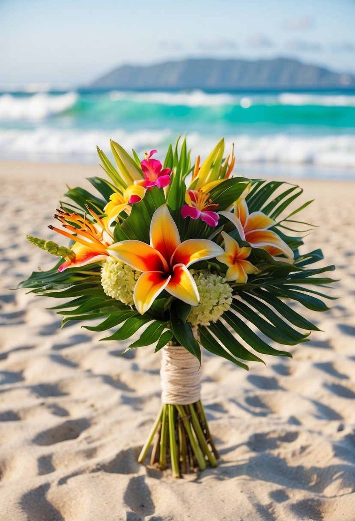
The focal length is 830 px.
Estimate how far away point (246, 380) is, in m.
1.60
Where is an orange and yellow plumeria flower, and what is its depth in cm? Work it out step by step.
Pixel: (164, 261)
Edge pixels: (134, 292), (205, 239)
Size in the image = √((205 - 134)² + (292 - 239)²) = 89 px
True size ≈ 10.4 cm
Depth = focal length · true size / size in the image = 830 · 10.4 / 89 = 97.0 cm
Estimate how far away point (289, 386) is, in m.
1.58
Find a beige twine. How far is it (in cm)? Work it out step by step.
Pixel: (179, 376)
Edge pixels: (175, 345), (184, 405)
Size in the image = √((184 - 175)² + (405 - 345)²) = 61 px
True size ≈ 8.3 cm
Depth = focal length · true size / size in the image = 830 · 8.3 / 61 = 112.9 cm
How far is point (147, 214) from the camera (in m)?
0.99
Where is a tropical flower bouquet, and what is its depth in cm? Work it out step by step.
Pixel: (183, 275)
Edge pixels: (113, 142), (215, 465)
Size in the image = √((215 - 113)² + (465 - 142)²) = 339 px
True size ≈ 41.9 cm
Depth = focal length · true size / size in the image = 830 · 41.9 / 339 = 102.6 cm
